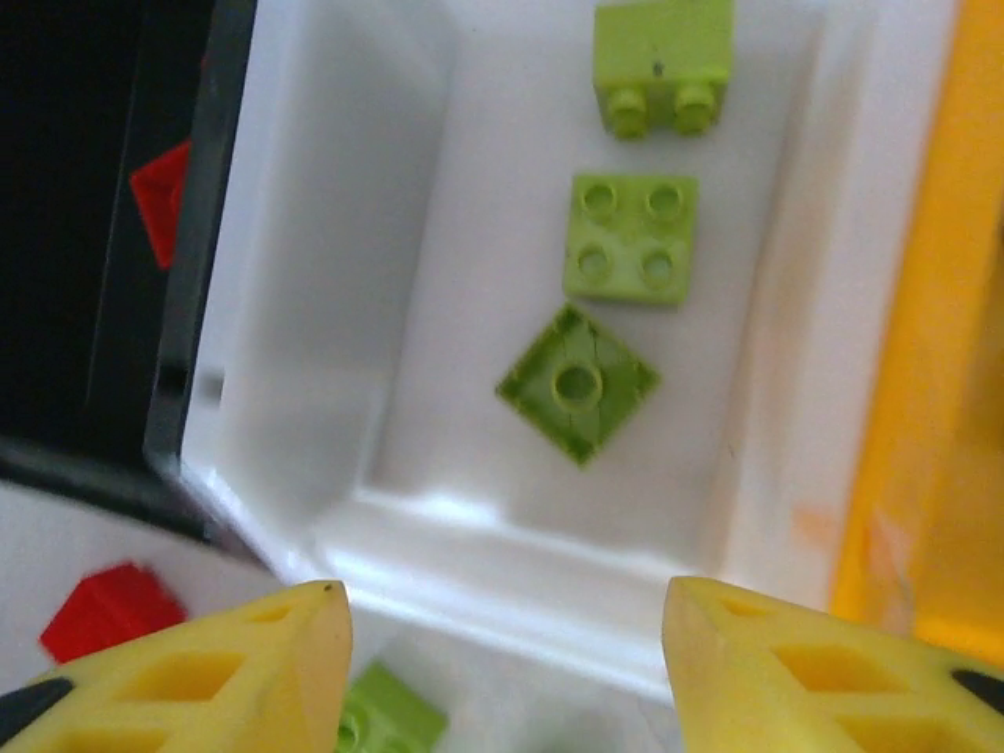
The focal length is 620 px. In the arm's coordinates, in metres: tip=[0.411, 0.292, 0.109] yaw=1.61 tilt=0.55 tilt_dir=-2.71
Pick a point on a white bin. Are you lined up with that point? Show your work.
White bin: pixel (330, 283)
Spot straight below the gripper: (574, 511)
Offset right in the image ≈ -0.051 m
Offset up in the image ≈ 0.060 m
Image right, in the arm's axes = (cos(yaw), sin(yaw)) = (cos(1.61), sin(1.61)) = (-0.039, 0.999)
Image up, in the arm's axes = (-sin(yaw), cos(yaw)) = (-0.999, -0.039)
Move = offset right * image right + offset up * image up = -0.051 * (-0.039, 0.999) + 0.060 * (-0.999, -0.039) = (-0.058, -0.053) m
New position = tip + move = (0.411, 0.292) + (-0.058, -0.053) = (0.353, 0.239) m
Distance to move = sqrt((-0.058)^2 + (-0.053)^2) = 0.079 m
Lined up (within 0.02 m)? 0.079 >= 0.02, so no
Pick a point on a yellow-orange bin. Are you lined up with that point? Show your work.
Yellow-orange bin: pixel (957, 314)
Spot straight below the gripper: (574, 511)
Offset right in the image ≈ 0.067 m
Offset up in the image ≈ 0.042 m
Image right, in the arm's axes = (cos(yaw), sin(yaw)) = (cos(1.61), sin(1.61)) = (-0.039, 0.999)
Image up, in the arm's axes = (-sin(yaw), cos(yaw)) = (-0.999, -0.039)
Move = offset right * image right + offset up * image up = 0.067 * (-0.039, 0.999) + 0.042 * (-0.999, -0.039) = (-0.045, 0.065) m
New position = tip + move = (0.411, 0.292) + (-0.045, 0.065) = (0.366, 0.357) m
Distance to move = sqrt((-0.045)^2 + 0.065^2) = 0.079 m
Lined up (within 0.02 m)? 0.079 >= 0.02, so no
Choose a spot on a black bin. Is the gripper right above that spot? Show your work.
Black bin: pixel (94, 314)
Spot straight below the gripper: (574, 511)
Offset right in the image ≈ -0.174 m
Offset up in the image ≈ 0.066 m
Image right, in the arm's axes = (cos(yaw), sin(yaw)) = (cos(1.61), sin(1.61)) = (-0.039, 0.999)
Image up, in the arm's axes = (-sin(yaw), cos(yaw)) = (-0.999, -0.039)
Move = offset right * image right + offset up * image up = -0.174 * (-0.039, 0.999) + 0.066 * (-0.999, -0.039) = (-0.059, -0.176) m
New position = tip + move = (0.411, 0.292) + (-0.059, -0.176) = (0.352, 0.116) m
Distance to move = sqrt((-0.059)^2 + (-0.176)^2) = 0.186 m
Lined up (within 0.02 m)? 0.186 >= 0.02, so no
